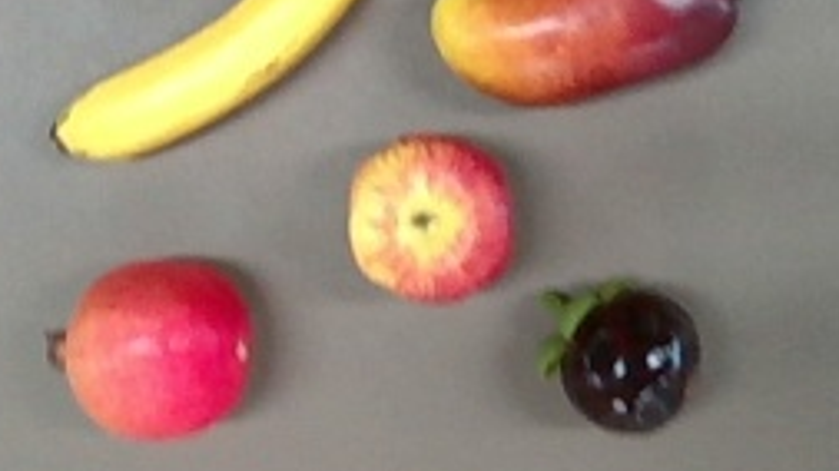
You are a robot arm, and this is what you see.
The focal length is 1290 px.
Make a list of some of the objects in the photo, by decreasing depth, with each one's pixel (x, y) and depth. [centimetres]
1. red apple: [154, 349]; 52.2 cm
2. red apple: [429, 213]; 50.9 cm

